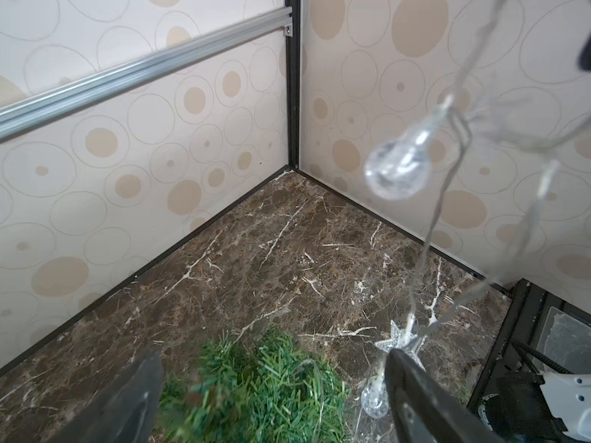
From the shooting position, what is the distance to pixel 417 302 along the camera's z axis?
1.986ft

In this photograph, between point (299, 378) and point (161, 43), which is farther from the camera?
point (161, 43)

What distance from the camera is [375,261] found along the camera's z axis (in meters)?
0.674

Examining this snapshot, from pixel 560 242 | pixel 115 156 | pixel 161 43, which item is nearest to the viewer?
pixel 161 43

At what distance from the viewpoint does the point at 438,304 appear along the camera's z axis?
0.604m

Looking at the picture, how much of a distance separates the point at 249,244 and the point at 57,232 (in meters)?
0.437

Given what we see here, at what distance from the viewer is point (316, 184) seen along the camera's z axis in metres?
0.871

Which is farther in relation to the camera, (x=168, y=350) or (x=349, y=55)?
(x=349, y=55)

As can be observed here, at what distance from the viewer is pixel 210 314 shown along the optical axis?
581mm

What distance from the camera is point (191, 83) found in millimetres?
560

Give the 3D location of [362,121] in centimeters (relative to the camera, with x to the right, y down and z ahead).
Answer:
(18.2, -25.8, 70.7)

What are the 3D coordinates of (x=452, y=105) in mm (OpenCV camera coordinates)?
(320, -224, 547)

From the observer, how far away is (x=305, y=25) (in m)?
0.668

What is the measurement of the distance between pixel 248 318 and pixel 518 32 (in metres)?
0.695

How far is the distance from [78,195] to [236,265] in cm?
38.5

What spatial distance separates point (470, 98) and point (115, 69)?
0.675 meters

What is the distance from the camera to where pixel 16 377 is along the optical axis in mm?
488

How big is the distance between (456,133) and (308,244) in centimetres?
41.2

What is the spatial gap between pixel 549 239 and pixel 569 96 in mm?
273

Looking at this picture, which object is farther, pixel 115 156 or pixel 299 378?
pixel 115 156

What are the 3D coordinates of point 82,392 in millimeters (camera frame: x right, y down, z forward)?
(-438, 329, 474)

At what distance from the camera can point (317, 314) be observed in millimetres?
585

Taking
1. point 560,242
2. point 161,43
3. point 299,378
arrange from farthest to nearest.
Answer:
1. point 560,242
2. point 161,43
3. point 299,378
